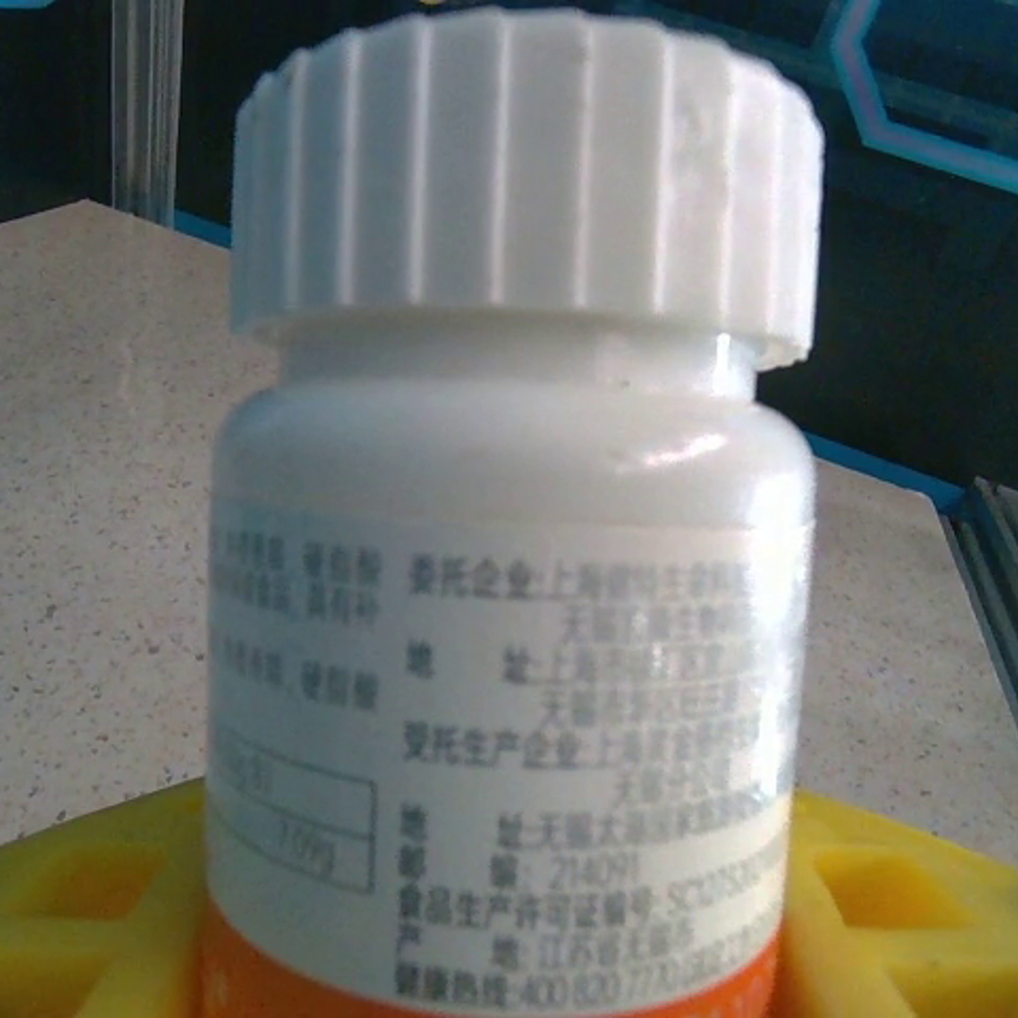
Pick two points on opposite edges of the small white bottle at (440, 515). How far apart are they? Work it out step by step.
Actual size ≈ 4.4 cm
Endpoints: (212, 509), (810, 525)
Apparent size = √((810 - 212)² + (525 - 509)²) = 598 px
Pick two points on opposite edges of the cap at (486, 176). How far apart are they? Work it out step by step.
Actual size ≈ 4.3 cm
Endpoints: (237, 158), (818, 200)
Apparent size = √((818 - 237)² + (200 - 158)²) = 583 px
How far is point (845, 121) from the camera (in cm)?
55.1
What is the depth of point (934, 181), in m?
0.552
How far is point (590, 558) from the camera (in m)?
0.050
